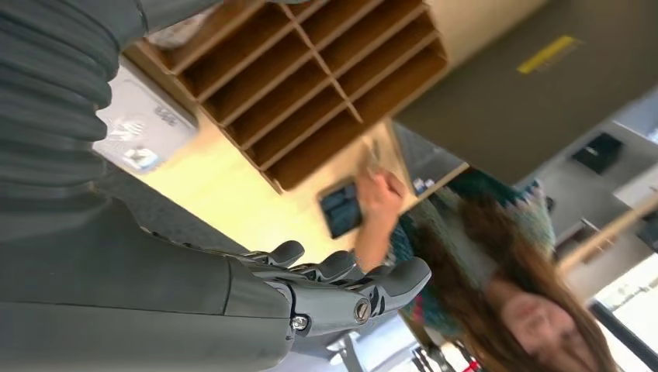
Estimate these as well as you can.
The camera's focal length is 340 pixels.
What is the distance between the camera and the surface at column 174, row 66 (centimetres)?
27.5cm
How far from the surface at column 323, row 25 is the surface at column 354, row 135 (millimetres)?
120mm
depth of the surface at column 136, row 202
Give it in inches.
52.7in
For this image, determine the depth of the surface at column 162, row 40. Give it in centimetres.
27.5cm
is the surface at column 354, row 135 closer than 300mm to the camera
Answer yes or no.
no
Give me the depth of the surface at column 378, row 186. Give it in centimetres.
58.6cm
